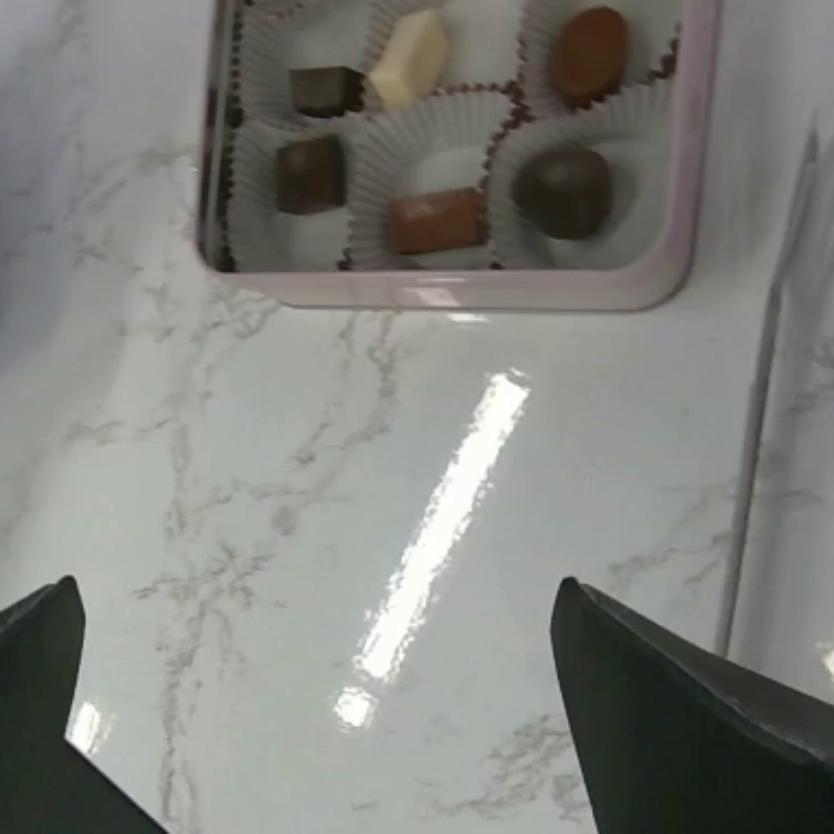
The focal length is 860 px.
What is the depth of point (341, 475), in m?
0.374
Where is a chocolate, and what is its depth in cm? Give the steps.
Position in the image: (312, 187)
Endpoints: (311, 139), (311, 213)
Size in the image = 213 − 139 = 74 px
Actual size ≈ 2.9 cm
Depth = focal length × actual size / size in the image = 860 × 2.9 / 74 = 33.7 cm
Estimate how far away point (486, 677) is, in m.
0.343
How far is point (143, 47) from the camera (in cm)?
42.5
